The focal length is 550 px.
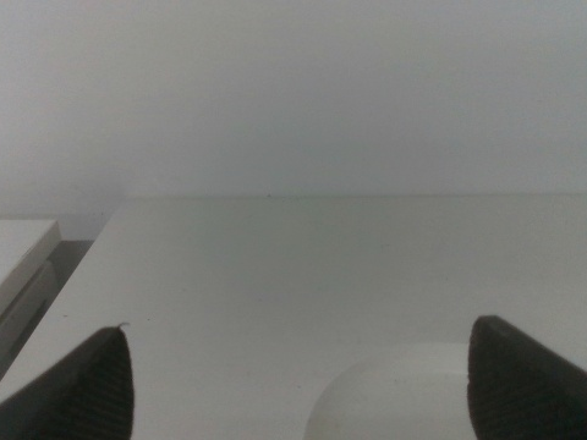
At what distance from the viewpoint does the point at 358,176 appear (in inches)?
24.98

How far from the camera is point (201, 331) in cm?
42.6

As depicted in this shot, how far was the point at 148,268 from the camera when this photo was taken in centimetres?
51.2

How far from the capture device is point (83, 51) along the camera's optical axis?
1.878ft

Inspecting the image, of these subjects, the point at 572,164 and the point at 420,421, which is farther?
the point at 572,164

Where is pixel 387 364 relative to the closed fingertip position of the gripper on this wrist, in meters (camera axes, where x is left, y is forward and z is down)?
(-0.062, 0.262, 0.068)

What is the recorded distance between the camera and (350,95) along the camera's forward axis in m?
0.591

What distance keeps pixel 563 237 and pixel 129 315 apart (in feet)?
1.375

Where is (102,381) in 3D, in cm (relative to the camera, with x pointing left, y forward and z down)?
(3.5, 10.1, 3.0)

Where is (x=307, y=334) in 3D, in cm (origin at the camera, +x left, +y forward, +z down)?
(-1.1, 42.2, 8.7)

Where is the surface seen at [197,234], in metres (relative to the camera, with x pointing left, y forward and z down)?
(0.100, 0.572, 0.015)

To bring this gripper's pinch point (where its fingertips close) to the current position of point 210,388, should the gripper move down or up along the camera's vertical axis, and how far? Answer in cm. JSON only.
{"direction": "down", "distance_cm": 8.2}

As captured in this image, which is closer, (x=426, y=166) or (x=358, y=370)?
(x=358, y=370)

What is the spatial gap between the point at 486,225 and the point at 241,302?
280 mm

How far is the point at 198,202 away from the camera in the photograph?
2.107 ft

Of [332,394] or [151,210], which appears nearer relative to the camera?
[332,394]

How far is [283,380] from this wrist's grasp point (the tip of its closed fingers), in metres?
0.270

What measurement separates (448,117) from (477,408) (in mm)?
526

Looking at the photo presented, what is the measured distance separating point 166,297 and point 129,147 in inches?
8.90

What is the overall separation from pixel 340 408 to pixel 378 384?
3.5 cm

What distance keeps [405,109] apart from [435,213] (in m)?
0.117

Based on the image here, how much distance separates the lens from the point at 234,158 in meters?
0.625

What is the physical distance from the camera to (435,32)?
562 mm

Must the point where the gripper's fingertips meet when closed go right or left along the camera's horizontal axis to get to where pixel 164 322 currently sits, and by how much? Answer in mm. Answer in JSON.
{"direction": "left", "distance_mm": 104}

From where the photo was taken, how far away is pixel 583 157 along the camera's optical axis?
24.60 inches

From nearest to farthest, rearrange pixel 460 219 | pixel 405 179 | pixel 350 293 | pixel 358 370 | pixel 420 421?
pixel 420 421, pixel 358 370, pixel 350 293, pixel 460 219, pixel 405 179

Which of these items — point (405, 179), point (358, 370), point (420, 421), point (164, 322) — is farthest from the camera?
point (405, 179)
